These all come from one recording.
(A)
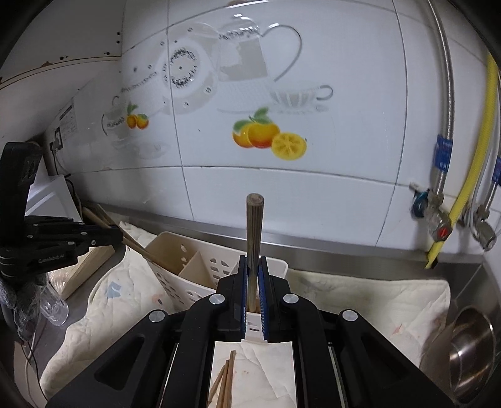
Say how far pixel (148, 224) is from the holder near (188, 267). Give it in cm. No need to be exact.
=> Estimated: 19 cm.
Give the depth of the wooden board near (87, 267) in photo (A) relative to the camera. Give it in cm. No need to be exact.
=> About 37 cm.
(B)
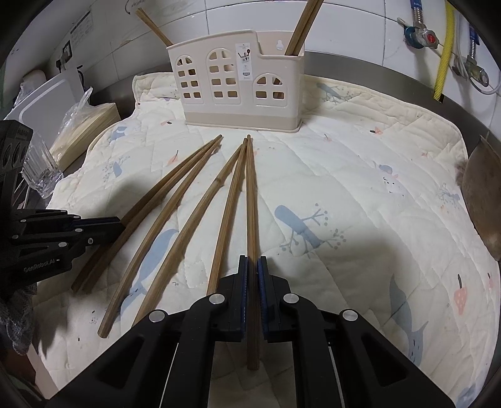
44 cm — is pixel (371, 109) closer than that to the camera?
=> yep
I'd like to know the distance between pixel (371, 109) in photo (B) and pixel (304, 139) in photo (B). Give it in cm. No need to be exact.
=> Around 16 cm.
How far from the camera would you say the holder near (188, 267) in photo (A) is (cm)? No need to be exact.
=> Roughly 26 cm.
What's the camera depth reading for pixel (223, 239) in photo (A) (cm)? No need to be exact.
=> Looks like 32 cm.
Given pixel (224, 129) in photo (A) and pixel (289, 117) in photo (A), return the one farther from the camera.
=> Pixel (224, 129) in photo (A), by depth.
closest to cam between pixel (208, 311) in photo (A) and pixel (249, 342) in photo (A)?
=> Pixel (208, 311) in photo (A) is in front.
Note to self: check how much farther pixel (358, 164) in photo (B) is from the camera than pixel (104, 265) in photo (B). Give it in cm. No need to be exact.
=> The gap is 6 cm.
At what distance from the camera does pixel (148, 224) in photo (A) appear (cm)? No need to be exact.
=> Looks like 38 cm.
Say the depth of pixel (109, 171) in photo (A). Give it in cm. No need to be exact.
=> Approximately 39 cm.
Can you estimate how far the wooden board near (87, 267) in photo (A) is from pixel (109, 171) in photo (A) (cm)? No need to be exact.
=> Around 26 cm.
